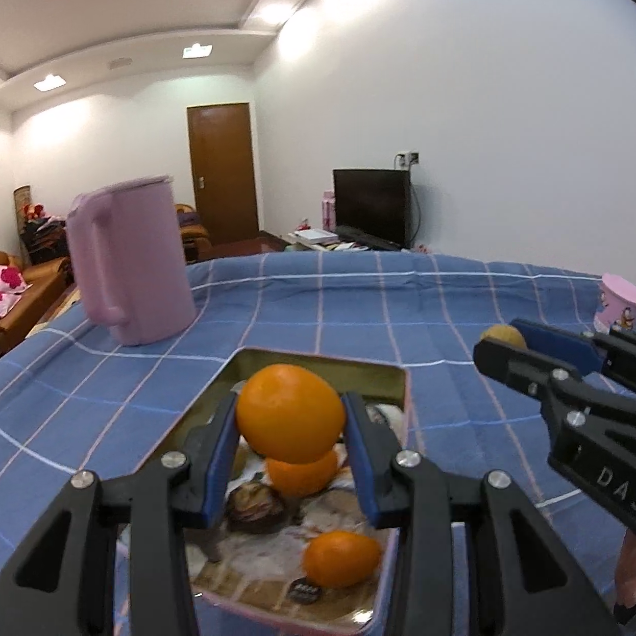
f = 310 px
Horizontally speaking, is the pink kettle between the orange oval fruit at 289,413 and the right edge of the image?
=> no
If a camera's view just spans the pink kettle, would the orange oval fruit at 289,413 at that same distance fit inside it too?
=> yes
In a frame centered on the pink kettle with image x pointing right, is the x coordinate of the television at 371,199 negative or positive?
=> positive
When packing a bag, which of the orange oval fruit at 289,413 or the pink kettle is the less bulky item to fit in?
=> the orange oval fruit
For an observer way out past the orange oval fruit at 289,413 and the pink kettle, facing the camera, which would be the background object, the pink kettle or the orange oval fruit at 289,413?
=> the orange oval fruit
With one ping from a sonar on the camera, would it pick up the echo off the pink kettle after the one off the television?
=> no
